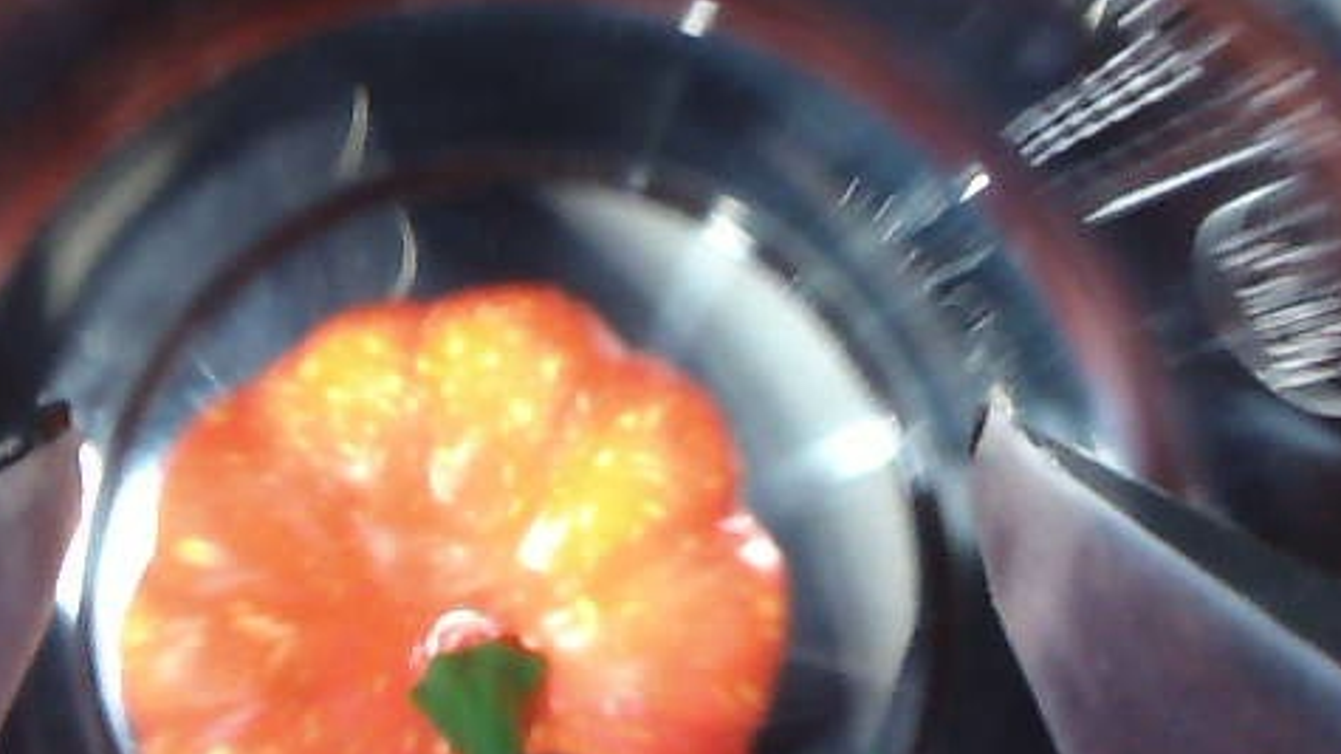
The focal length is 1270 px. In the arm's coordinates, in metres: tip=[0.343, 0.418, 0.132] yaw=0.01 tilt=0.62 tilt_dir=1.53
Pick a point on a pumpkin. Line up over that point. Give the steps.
Pumpkin: pixel (455, 580)
Spot straight below the gripper: (527, 440)
Offset right in the picture ≈ -0.007 m
Offset up in the picture ≈ -0.014 m
Picture right, in the arm's axes = (cos(yaw), sin(yaw)) = (cos(0.01), sin(0.01)) = (1.000, 0.010)
Picture up, in the arm's axes = (-sin(yaw), cos(yaw)) = (-0.010, 1.000)
Move = offset right × picture right + offset up × picture up = -0.007 × (1.000, 0.010) + (-0.014) × (-0.010, 1.000) = (-0.007, -0.014) m
Target = tip + move = (0.343, 0.418) + (-0.007, -0.014) = (0.336, 0.404) m
Distance to move = √((-0.007)² + (-0.014)²) = 0.016 m
Lined up before moving (within 0.02 m)? 0.016 < 0.02, so yes
